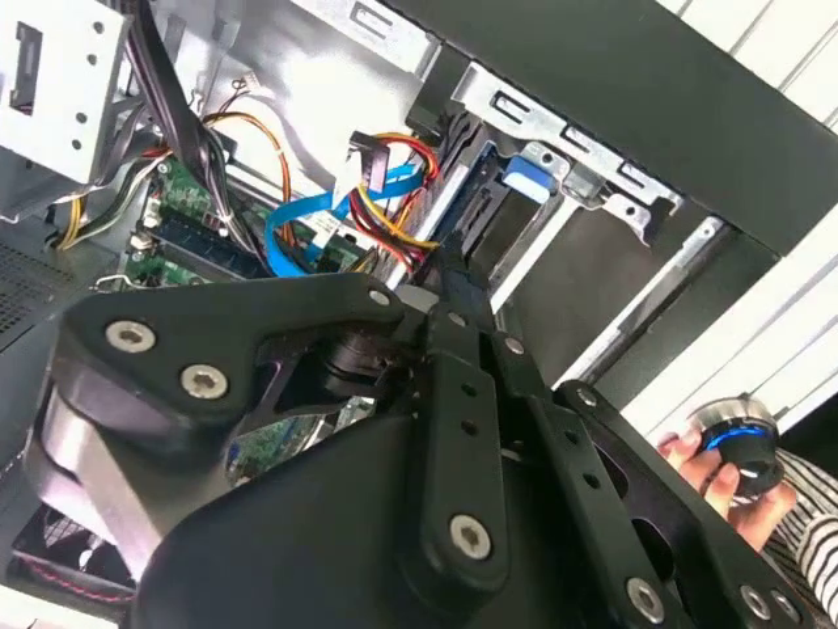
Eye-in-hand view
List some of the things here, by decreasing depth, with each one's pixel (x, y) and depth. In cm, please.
green motherboard: [253, 454]; 46.4 cm
black cable: [102, 219]; 34.2 cm
green motherboard: [191, 245]; 32.9 cm
blue flat cable: [312, 253]; 30.4 cm
black cable: [240, 229]; 28.2 cm
black cable: [123, 139]; 24.9 cm
black cable: [155, 72]; 19.3 cm

